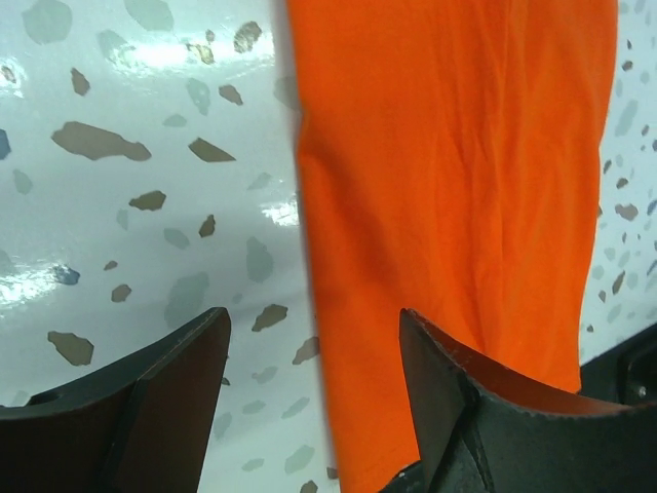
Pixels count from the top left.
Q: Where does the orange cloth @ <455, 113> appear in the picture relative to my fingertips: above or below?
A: above
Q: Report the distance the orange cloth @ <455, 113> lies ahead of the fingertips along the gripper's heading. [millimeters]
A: around 103 mm
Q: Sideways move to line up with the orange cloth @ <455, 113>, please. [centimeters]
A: 6.9 cm to the right
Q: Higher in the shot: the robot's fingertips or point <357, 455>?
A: the robot's fingertips
